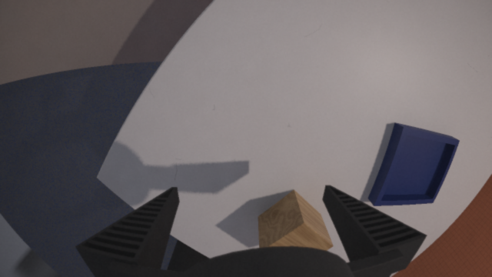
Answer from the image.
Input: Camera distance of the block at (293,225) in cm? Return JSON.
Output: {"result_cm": 17}
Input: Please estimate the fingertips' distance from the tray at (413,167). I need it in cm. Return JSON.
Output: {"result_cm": 21}
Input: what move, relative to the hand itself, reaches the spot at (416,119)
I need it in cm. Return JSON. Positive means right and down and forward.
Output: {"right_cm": 19, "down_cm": -4, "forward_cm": 6}
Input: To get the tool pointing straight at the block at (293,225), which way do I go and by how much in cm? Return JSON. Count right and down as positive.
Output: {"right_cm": 4, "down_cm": 5}
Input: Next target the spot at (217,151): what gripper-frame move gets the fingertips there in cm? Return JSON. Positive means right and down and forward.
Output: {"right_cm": -3, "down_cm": 0, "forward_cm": 7}
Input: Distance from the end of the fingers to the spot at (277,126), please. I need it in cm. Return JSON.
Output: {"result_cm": 7}
